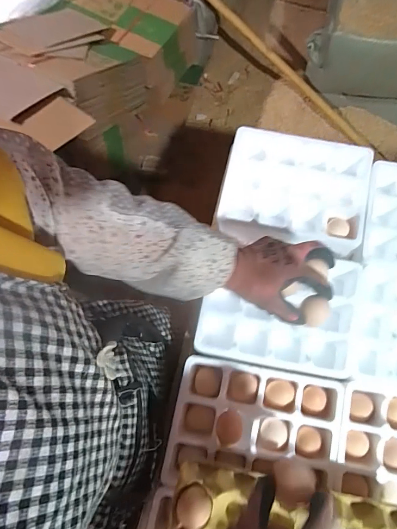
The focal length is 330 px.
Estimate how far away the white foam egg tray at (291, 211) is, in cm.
56.7
